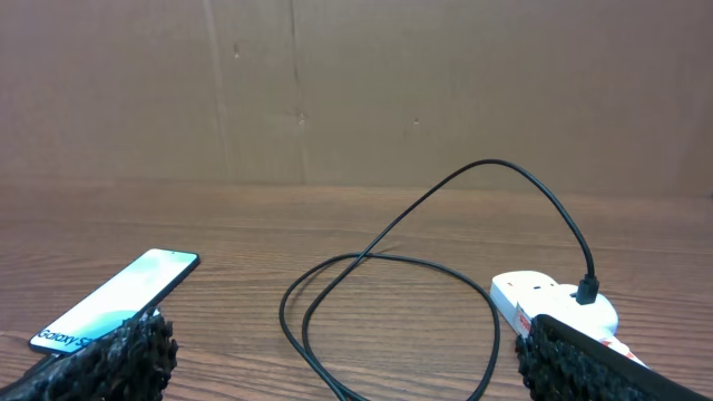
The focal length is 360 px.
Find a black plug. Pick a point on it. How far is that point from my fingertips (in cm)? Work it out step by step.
Where the fingertips would meet: at (352, 331), depth ≈ 9.5 cm
Black plug: at (587, 289), depth ≈ 27.5 cm
Forward = object depth − fingertip depth = 27.5 − 9.5 = 18.0 cm
Right of the fingertips ≈ 18.0 cm
Down from the fingertips ≈ 3.5 cm
Total distance = √(forward² + right² + down²) = √(18.0² + 18.0² + 3.5²) = 25.7 cm
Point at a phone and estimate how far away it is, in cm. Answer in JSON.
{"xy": [135, 290], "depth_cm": 38.6}
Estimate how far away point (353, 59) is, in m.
0.567
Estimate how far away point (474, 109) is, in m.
0.572
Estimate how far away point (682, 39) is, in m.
0.497
